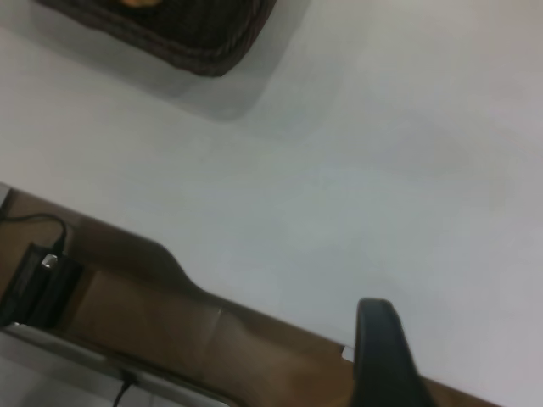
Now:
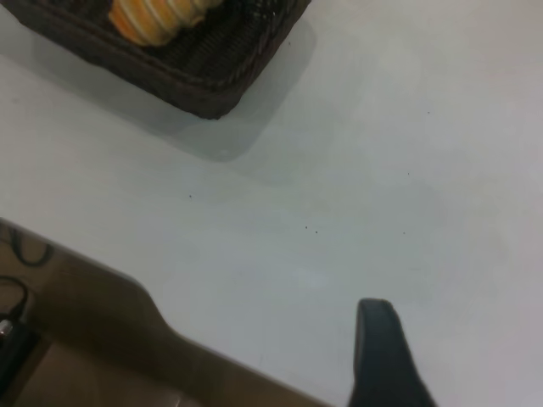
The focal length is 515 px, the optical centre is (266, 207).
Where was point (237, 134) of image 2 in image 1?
[241, 90]
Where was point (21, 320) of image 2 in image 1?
[64, 253]
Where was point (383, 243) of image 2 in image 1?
[389, 191]
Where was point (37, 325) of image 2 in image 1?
[79, 256]
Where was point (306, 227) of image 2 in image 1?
[314, 181]
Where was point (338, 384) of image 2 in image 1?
[350, 326]
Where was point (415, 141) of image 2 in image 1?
[421, 81]
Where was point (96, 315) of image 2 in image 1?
[132, 243]
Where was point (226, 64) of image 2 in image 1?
[225, 15]
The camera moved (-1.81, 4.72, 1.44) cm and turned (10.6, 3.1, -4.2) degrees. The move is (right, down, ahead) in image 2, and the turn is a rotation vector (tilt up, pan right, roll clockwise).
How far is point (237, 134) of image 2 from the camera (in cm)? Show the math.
Same point in image 1: (241, 90)
Lens distortion: small
Without the rotation = (241, 90) rotated by (-10.6, -3.1, 4.2) degrees = (219, 184)
Parallax in y = 184 - 134 = 50 px
Pixels from centre = 184 - 207 = -23 px
Depth = (focal length * move down - pixels from centre * move ahead) / parallax = (515 * 4.72 - (-23) * 1.44) / 50 = (2430.8 - (-33.12)) / 50 = 2463.92 / 50 = 49.3 cm
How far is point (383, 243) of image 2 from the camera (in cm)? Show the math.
Same point in image 1: (389, 191)
Lens distortion: small
Without the rotation = (389, 191) rotated by (-10.6, -3.1, 4.2) degrees = (359, 295)
Parallax in y = 295 - 243 = 52 px
Pixels from centre = 295 - 207 = 88 px
Depth = (focal length * move down - pixels from centre * move ahead) / parallax = (515 * 4.72 - 88 * 1.44) / 52 = (2430.8 - 126.72) / 52 = 2304.08 / 52 = 44.3 cm
